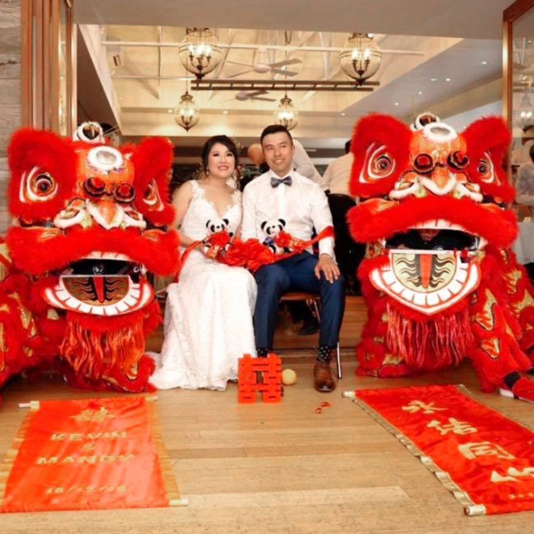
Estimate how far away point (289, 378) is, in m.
3.367
